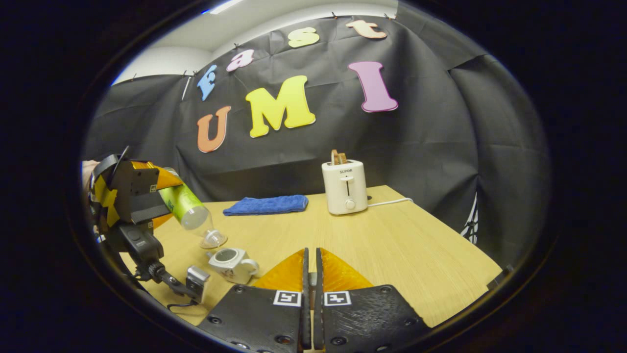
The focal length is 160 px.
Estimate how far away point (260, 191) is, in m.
0.771
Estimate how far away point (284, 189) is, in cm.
74.7
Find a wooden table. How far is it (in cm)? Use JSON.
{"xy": [392, 244], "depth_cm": 25.7}
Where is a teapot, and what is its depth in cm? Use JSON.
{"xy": [230, 264], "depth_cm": 17.5}
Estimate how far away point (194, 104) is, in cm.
79.6
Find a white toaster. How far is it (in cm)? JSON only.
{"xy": [345, 187], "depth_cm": 43.6}
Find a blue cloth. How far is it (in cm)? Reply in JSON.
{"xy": [267, 204], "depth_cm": 59.8}
